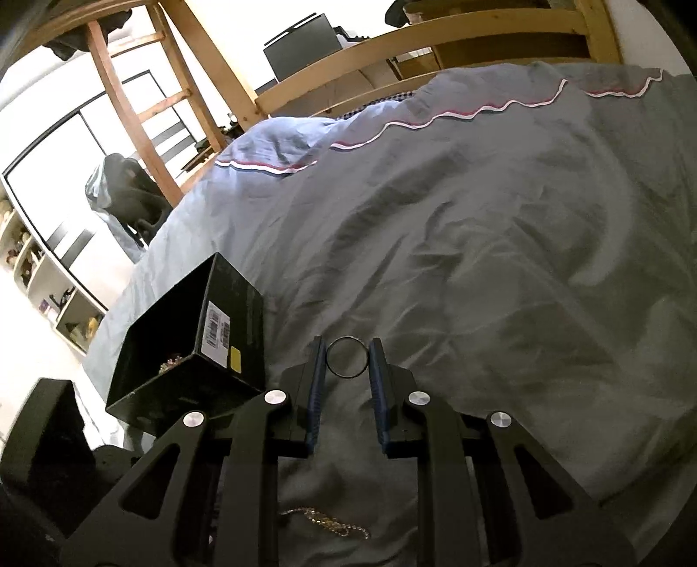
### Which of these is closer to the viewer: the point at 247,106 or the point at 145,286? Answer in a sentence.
The nearer one is the point at 145,286.

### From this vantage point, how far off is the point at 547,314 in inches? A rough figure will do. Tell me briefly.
About 4 inches.

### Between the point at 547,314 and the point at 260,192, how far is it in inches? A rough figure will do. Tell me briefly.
About 17 inches.

